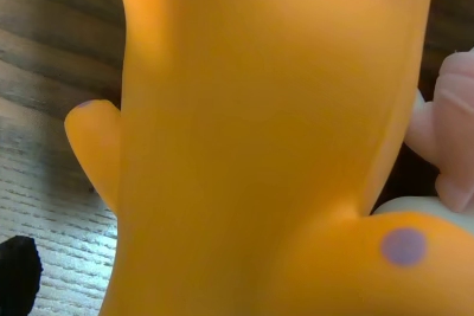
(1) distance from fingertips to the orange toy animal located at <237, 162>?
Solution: It measures 0.035 meters.
